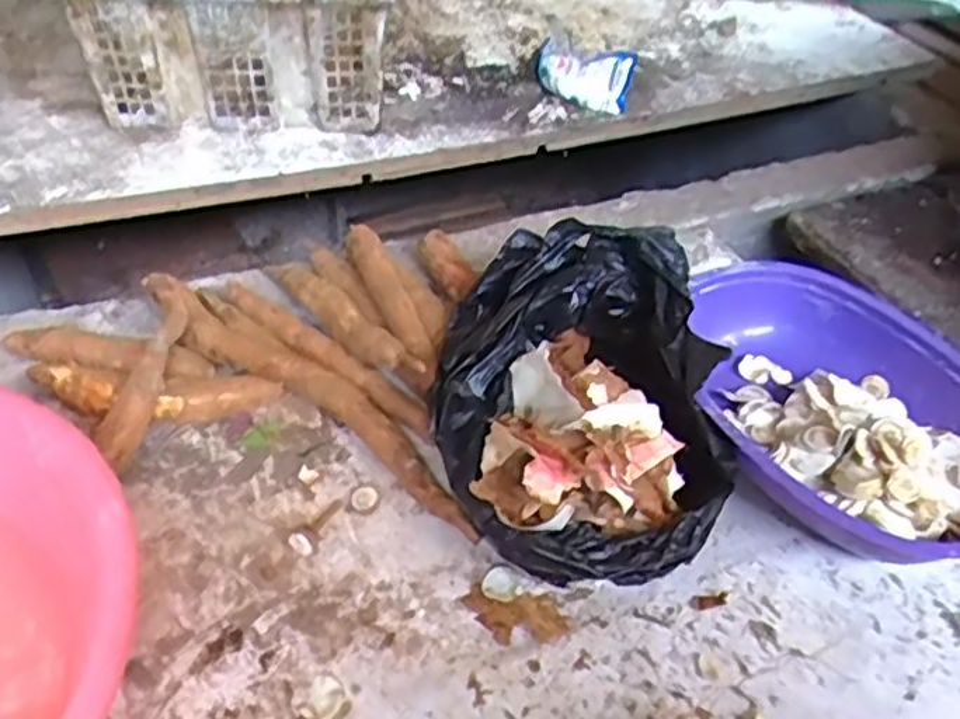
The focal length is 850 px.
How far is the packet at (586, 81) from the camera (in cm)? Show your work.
Opposite edges: (536, 64), (631, 82)
Physical size ≈ 11.7 cm
Size in the image = sqrt((631 - 536)^2 + (82 - 64)^2) = 97 px
Distance = focal length * physical size / size in the image = 850 * 11.7 / 97 = 102.5 cm
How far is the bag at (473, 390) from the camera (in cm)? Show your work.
Opposite edges: (565, 219), (565, 584)
Physical size ≈ 27.4 cm
Size in the image = 584 - 219 = 365 px
Distance = focal length * physical size / size in the image = 850 * 27.4 / 365 = 63.8 cm
